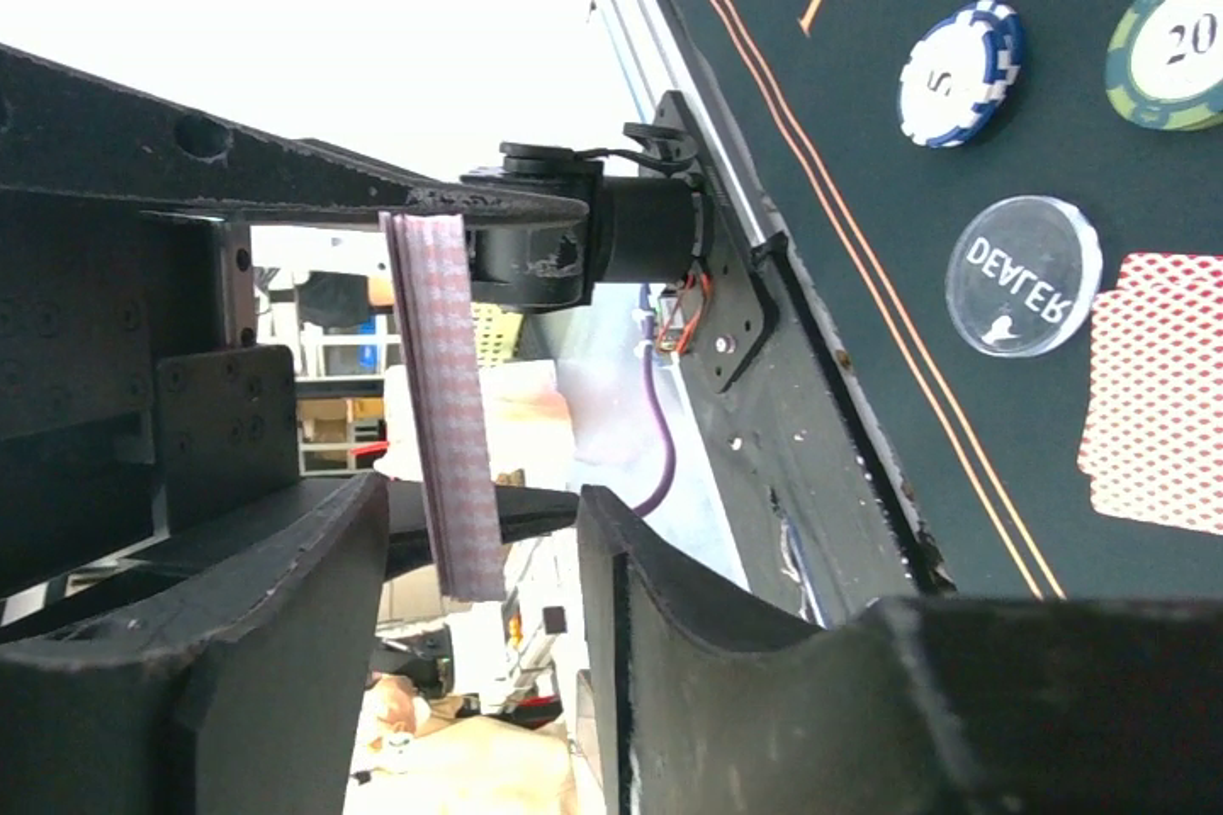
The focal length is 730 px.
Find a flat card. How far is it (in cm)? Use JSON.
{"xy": [1162, 391], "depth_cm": 18.9}
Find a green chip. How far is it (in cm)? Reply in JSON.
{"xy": [1174, 61], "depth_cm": 17.8}
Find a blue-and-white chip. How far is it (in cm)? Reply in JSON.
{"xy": [958, 73], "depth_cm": 23.4}
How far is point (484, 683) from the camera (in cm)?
100.8
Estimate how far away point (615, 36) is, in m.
0.576
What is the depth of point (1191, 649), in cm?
3.3
